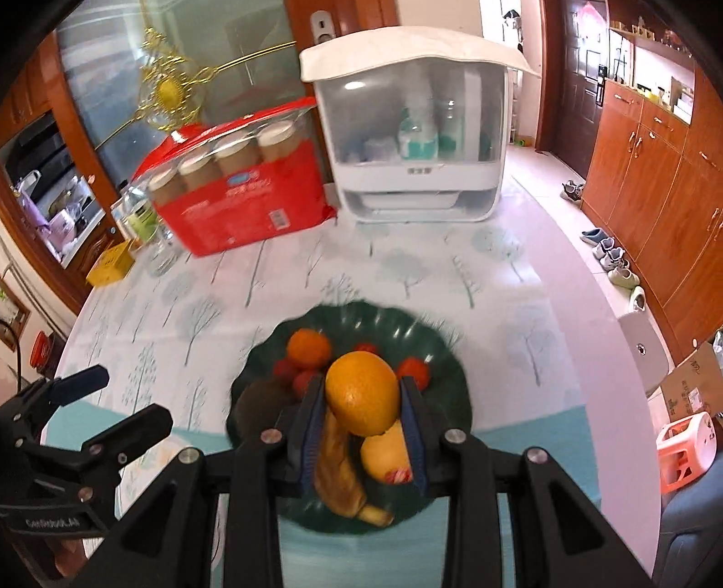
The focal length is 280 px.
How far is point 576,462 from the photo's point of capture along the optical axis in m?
0.178

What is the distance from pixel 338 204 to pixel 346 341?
302 mm

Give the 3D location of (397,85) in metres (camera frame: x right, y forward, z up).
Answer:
(0.045, 0.282, 0.268)

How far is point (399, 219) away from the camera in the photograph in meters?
0.439

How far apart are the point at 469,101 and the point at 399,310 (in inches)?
11.31

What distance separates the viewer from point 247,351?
1.069 ft

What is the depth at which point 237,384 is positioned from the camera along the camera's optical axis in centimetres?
26.9

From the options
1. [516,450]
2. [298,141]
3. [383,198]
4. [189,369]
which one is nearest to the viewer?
[516,450]

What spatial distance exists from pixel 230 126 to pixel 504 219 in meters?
0.453

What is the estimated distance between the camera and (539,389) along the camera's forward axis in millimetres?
239

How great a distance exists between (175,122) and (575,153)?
2.965 meters

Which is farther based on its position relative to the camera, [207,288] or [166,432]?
[207,288]

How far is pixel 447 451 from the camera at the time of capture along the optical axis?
0.232 feet

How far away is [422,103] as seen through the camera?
298 mm

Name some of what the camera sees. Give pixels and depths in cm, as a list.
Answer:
- banana (336, 466): 19.4 cm
- yellow fruit (388, 448): 18.9 cm
- dark green plate (445, 357): 25.8 cm
- orange (362, 392): 10.4 cm
- brown kiwi-like fruit (258, 407): 21.9 cm

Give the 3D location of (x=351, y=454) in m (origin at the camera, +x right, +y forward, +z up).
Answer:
(-0.009, 0.209, -0.136)

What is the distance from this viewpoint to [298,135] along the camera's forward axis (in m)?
0.344
